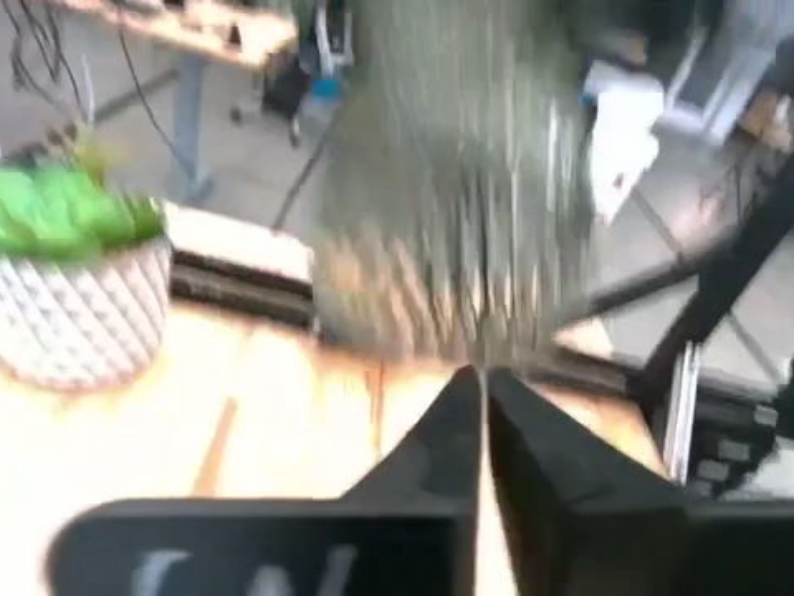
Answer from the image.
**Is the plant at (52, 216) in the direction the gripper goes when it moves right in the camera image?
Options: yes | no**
no

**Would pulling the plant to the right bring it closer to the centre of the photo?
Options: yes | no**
yes

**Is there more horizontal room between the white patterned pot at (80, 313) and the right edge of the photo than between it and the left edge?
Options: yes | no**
yes

